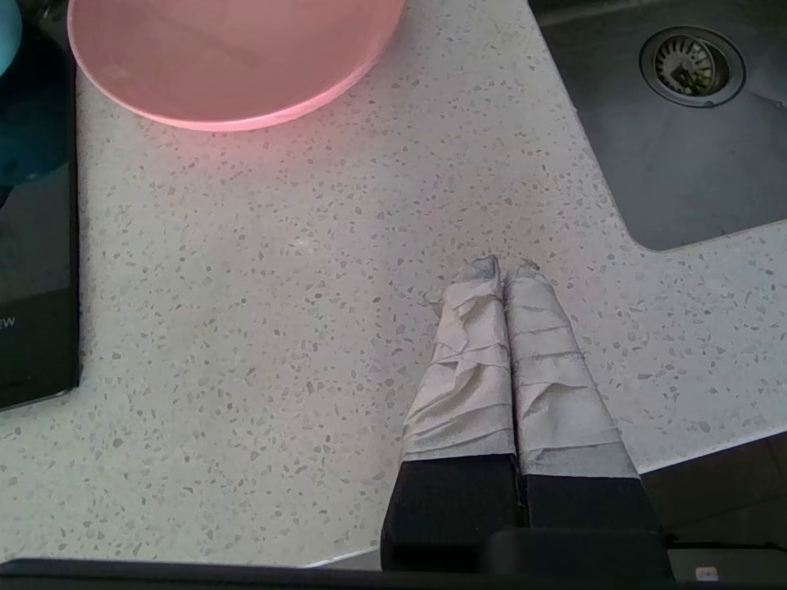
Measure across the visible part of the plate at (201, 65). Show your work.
Physical size ≈ 16.9 cm
Edges: (79, 65), (372, 65)
Size in the image = 372 − 79 = 293 px
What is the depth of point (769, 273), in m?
0.273
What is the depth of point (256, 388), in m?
0.252
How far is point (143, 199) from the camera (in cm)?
28.9
